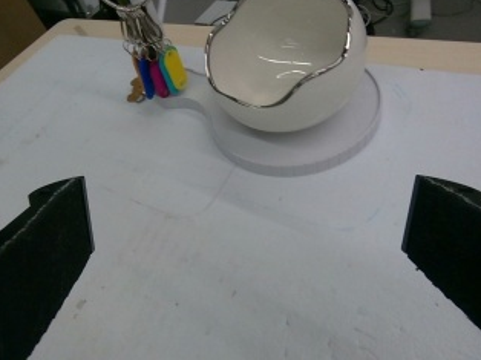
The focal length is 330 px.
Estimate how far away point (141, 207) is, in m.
0.32
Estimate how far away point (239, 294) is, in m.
0.24
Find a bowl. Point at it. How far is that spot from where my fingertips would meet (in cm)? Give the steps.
Where the fingertips would meet: pixel (237, 195), depth ≈ 11.2 cm
Bowl: pixel (287, 45), depth ≈ 32.2 cm
Forward = object depth - fingertip depth = 32.2 - 11.2 = 21.0 cm
Right of the fingertips ≈ 6.5 cm
Down from the fingertips ≈ -13.3 cm
Distance = √(forward² + right² + down²) = √(21.0² + 6.5² + (-13.3)²) = 25.7 cm
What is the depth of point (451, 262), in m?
0.08
